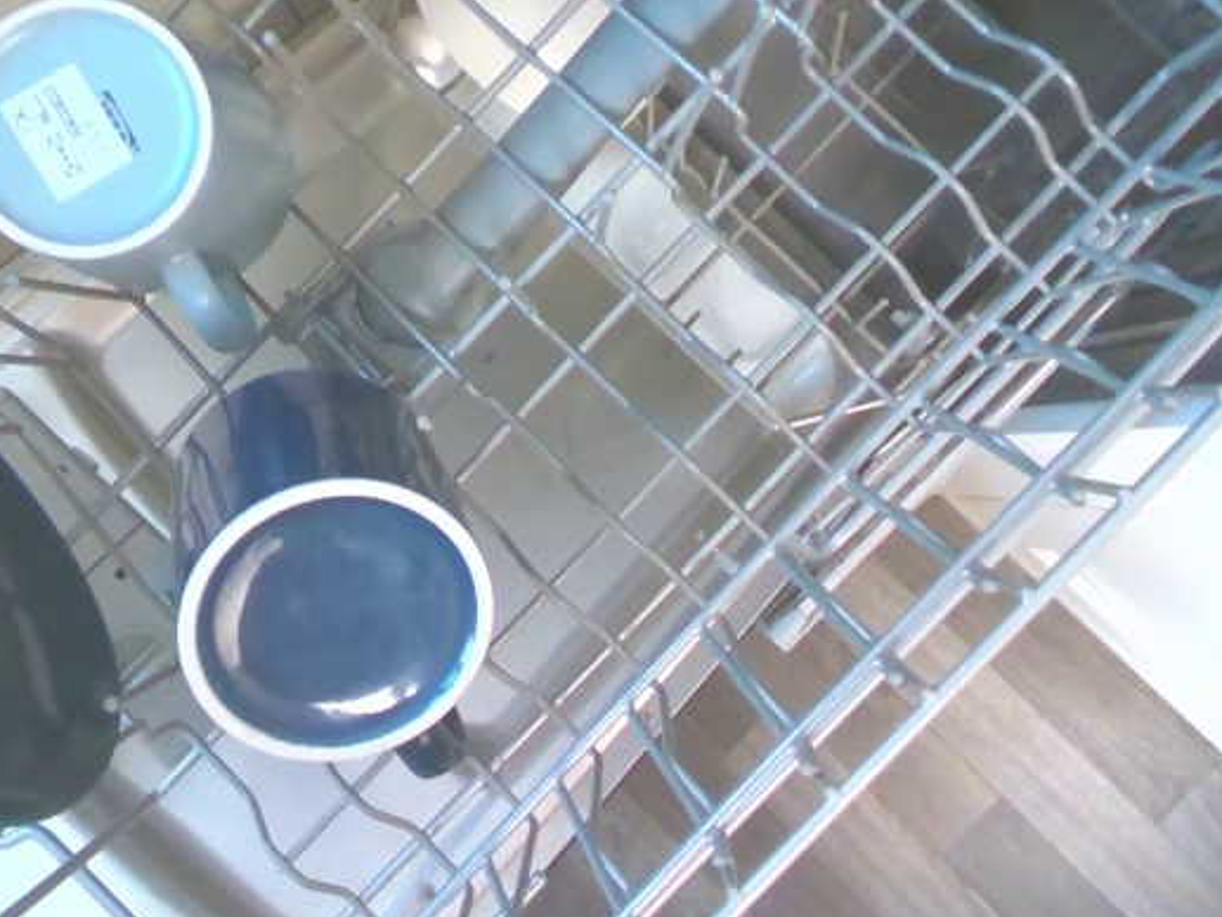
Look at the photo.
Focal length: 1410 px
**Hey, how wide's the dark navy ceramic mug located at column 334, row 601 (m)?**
around 0.079 meters

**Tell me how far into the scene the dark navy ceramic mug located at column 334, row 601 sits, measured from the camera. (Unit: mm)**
around 383 millimeters

